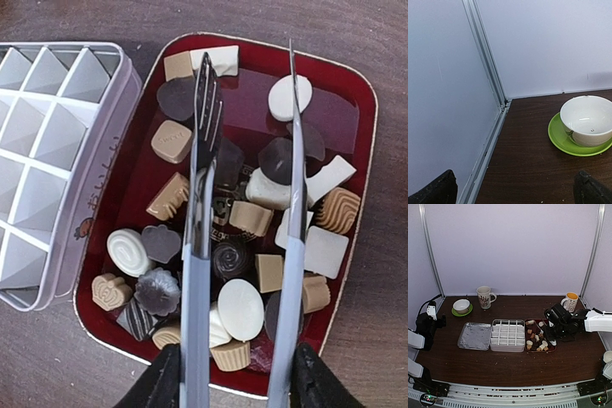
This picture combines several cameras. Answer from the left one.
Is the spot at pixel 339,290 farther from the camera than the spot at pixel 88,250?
no

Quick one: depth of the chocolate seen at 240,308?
16.5 centimetres

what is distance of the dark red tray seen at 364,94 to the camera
17.9 centimetres

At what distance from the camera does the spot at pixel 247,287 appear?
16.7 centimetres

